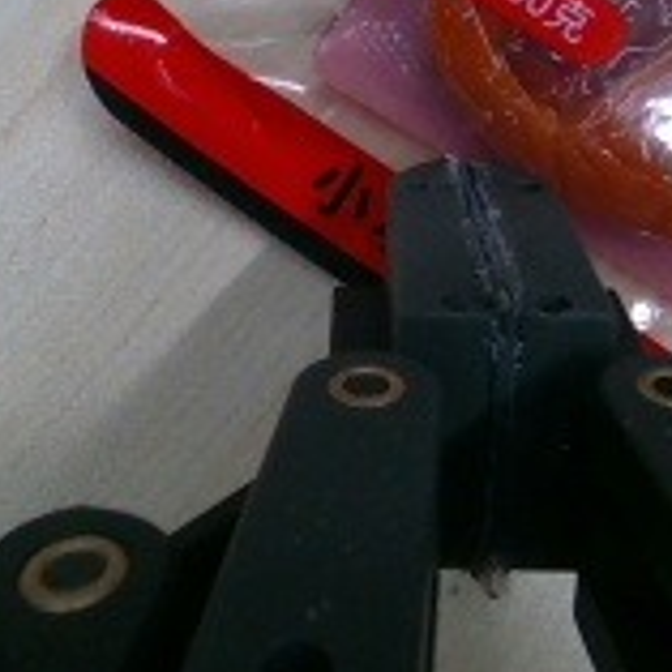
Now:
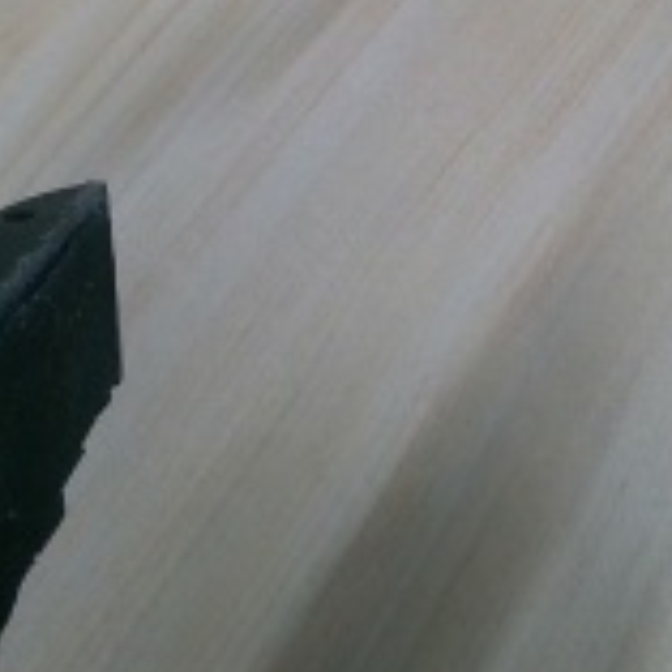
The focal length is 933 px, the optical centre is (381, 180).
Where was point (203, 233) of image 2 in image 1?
out of view
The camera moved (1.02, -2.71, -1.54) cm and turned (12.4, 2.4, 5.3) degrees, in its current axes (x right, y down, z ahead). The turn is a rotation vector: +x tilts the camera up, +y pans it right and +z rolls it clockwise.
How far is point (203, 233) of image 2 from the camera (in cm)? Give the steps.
Match in image 1: out of view, so can't triangulate
Estimated depth ≈ 15.1 cm
